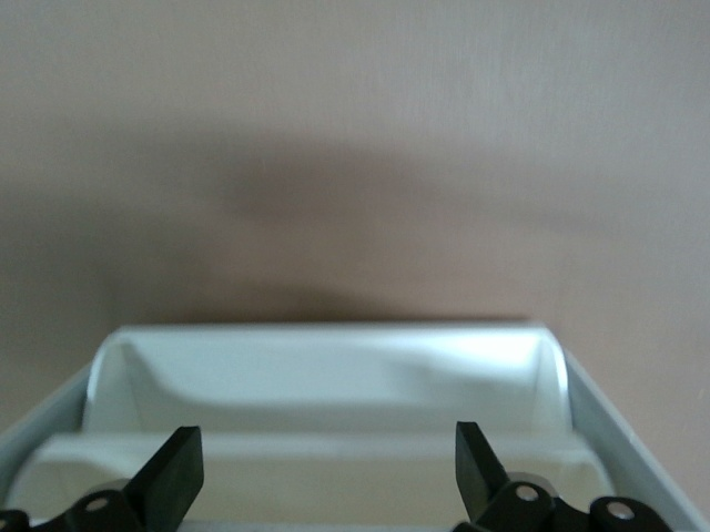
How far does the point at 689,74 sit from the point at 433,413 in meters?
0.217

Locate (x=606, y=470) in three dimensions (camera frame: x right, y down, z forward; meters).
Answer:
(0.102, 0.082, 0.175)

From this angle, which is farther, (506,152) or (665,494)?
(506,152)

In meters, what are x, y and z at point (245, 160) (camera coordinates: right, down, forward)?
(-0.060, -0.059, 0.228)

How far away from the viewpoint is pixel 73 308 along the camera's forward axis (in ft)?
0.870

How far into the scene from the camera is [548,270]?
241mm

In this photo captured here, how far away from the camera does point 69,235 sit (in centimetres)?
24.8

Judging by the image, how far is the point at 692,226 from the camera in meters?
0.228

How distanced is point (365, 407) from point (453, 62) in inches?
7.59

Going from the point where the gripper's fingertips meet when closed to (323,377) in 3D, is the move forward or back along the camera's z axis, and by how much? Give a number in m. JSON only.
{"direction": "forward", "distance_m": 0.087}

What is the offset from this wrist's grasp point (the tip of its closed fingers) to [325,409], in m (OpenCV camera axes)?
(-0.009, 0.021, 0.093)

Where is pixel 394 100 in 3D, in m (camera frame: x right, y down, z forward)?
(0.018, -0.085, 0.214)

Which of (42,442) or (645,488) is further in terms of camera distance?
(42,442)

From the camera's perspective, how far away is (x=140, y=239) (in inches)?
9.72

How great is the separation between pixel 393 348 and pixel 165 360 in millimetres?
134

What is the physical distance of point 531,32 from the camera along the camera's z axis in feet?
0.656

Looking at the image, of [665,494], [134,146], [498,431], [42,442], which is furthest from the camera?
[498,431]

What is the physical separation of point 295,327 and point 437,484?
0.113 meters

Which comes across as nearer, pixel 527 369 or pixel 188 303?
pixel 527 369

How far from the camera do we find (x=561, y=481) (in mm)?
176

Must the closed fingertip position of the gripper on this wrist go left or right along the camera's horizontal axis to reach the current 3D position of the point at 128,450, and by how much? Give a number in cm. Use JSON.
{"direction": "left", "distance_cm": 9.2}

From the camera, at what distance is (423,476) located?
0.182 metres

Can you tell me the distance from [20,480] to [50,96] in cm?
18.4

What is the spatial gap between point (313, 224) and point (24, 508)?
0.177 meters

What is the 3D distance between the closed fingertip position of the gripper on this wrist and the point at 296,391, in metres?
0.094

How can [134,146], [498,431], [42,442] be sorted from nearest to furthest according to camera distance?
[42,442], [134,146], [498,431]

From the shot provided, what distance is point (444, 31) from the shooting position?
0.202m
